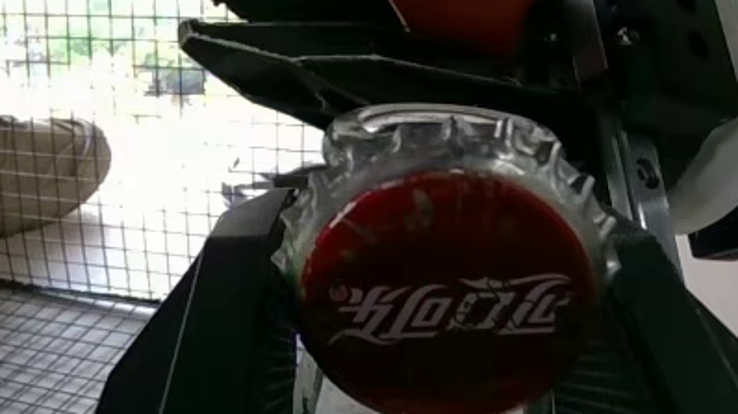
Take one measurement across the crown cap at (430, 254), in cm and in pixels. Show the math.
Actual size: about 3.1 cm
Edge pixels: (305, 193), (585, 330)
Apparent size = sqrt((585 - 305)^2 + (330 - 193)^2) = 312 px
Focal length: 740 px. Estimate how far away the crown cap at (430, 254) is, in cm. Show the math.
Depth = focal length * actual size / apparent size = 740 * 3.1 / 312 = 7.4 cm
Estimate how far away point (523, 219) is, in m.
0.067
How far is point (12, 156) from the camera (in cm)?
46.4
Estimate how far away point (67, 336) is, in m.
0.365
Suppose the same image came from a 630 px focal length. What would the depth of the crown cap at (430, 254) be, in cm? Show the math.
Depth = focal length * actual size / apparent size = 630 * 3.1 / 312 = 6.3 cm
